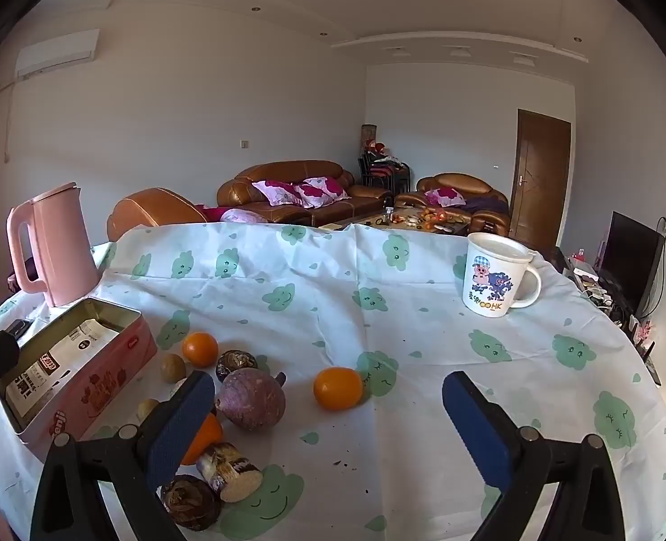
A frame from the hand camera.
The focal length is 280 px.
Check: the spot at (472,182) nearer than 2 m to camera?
No
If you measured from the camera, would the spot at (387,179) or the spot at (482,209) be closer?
The spot at (482,209)
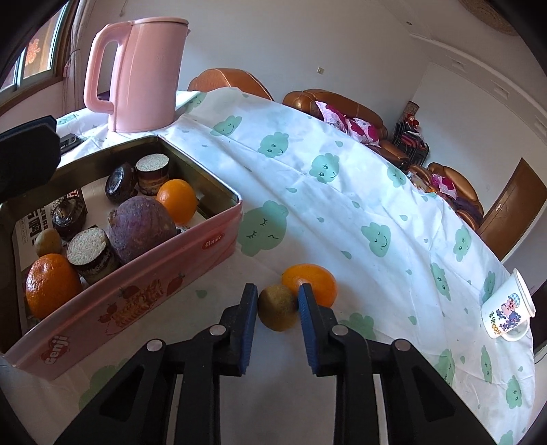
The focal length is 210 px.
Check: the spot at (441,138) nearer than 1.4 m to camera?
No
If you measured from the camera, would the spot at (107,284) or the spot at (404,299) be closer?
The spot at (107,284)
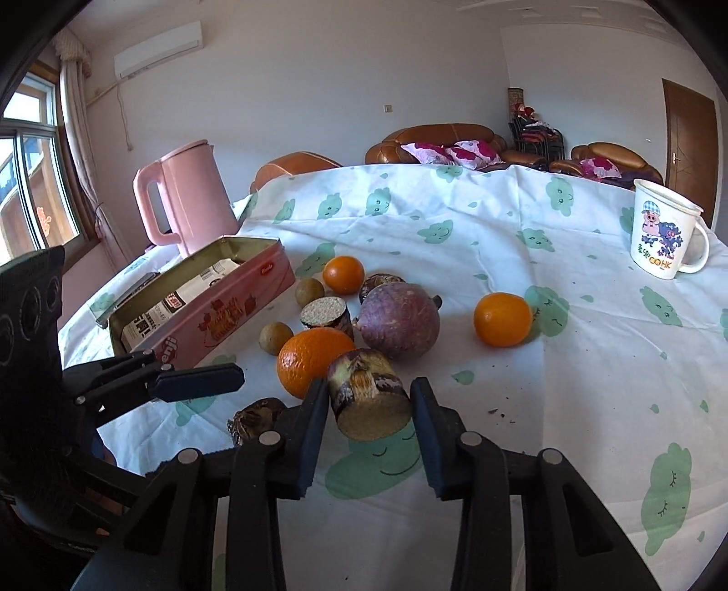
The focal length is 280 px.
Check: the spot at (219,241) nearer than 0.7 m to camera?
Yes
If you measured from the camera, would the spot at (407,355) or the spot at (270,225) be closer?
The spot at (407,355)
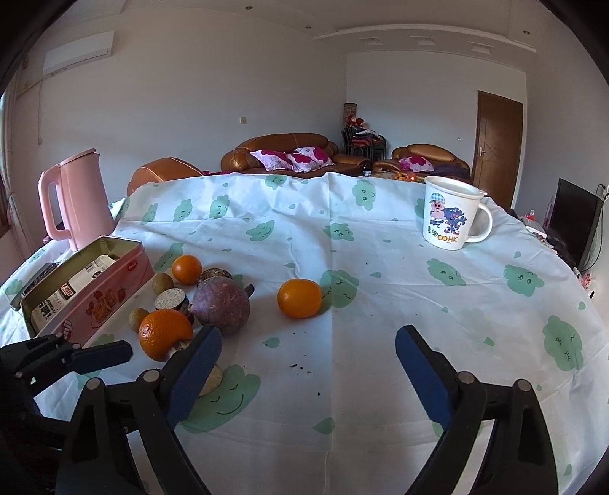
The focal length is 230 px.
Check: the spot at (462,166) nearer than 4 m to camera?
Yes
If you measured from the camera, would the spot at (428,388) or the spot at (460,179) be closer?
The spot at (428,388)
